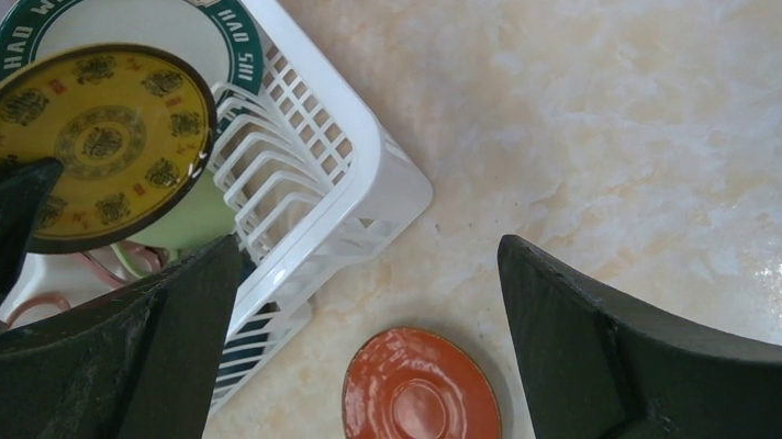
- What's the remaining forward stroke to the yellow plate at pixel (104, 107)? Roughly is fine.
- 0.14 m
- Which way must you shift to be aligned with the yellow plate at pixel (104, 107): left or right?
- left
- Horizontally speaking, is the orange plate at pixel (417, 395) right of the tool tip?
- yes
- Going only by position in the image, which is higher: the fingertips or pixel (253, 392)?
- the fingertips
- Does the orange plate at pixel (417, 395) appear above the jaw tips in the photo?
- no
